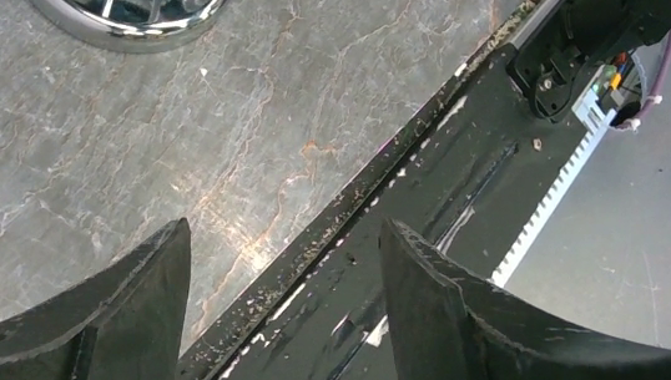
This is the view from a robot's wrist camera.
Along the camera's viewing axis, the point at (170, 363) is 121 mm out.
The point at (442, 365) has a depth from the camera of 93 mm.
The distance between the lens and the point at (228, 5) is 362 mm.
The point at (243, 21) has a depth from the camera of 367 mm.
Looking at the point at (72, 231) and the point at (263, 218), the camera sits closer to the point at (72, 231).
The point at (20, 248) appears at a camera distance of 287 mm.
